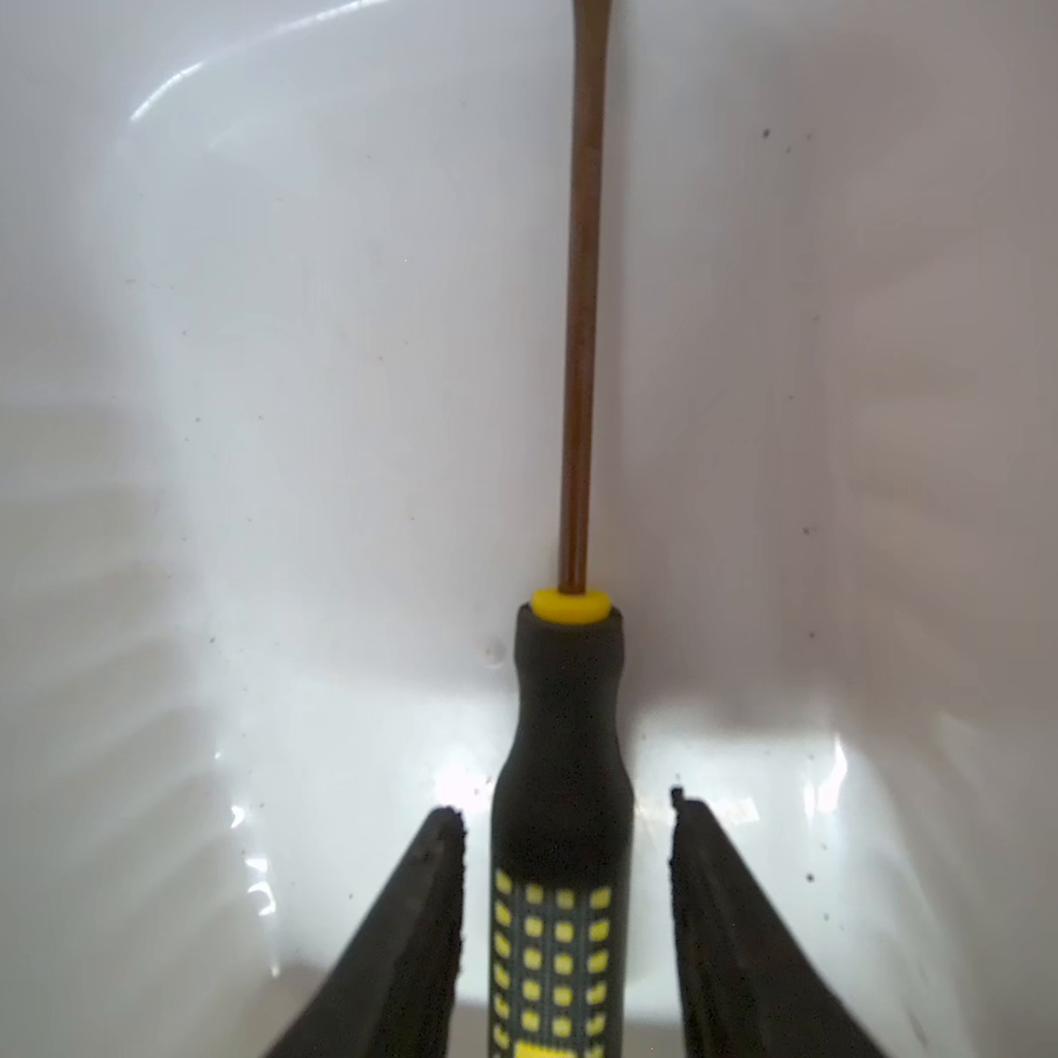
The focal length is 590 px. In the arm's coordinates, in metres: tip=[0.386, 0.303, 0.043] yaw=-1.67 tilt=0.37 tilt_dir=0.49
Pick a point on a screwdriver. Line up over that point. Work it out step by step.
Screwdriver: pixel (564, 787)
Spot straight below the gripper: (561, 851)
Gap right in the picture ≈ -0.001 m
Gap up in the picture ≈ 0.008 m
Picture right, in the arm's axes = (cos(yaw), sin(yaw)) = (cos(-1.67), sin(-1.67)) = (-0.099, -0.995)
Picture up, in the arm's axes = (-sin(yaw), cos(yaw)) = (0.995, -0.099)
Move = gap right × picture right + gap up × picture up = -0.001 × (-0.099, -0.995) + 0.008 × (0.995, -0.099) = (0.008, 0.000) m
Target = tip + move = (0.386, 0.303) + (0.008, 0.000) = (0.394, 0.303) m
Length of the move = √(0.008² + 0.000²) = 0.008 m
Lined up before the move (within 0.02 m)? 0.008 < 0.02, so yes
